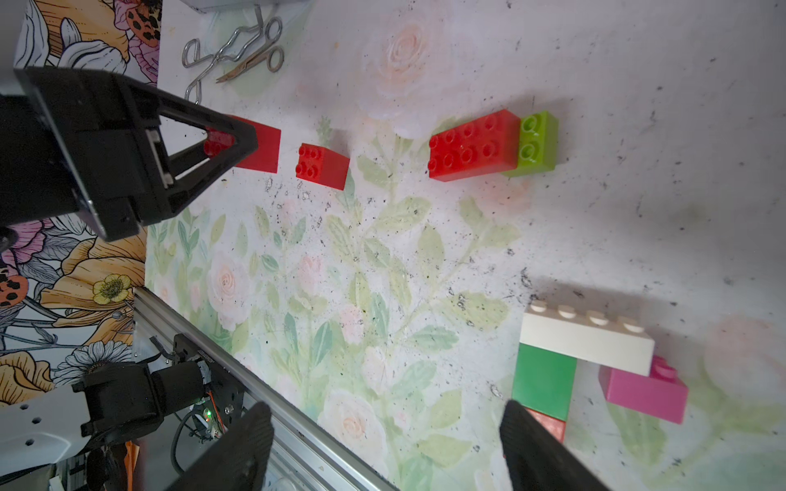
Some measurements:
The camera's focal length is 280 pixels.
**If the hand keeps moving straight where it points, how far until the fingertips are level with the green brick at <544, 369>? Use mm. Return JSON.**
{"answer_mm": 63}

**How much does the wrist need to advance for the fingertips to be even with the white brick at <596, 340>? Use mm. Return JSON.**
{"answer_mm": 59}

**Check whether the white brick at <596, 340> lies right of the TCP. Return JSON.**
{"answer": true}

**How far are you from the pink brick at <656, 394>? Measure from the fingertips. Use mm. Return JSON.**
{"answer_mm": 153}

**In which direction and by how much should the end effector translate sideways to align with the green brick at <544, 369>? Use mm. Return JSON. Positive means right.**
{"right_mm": 98}

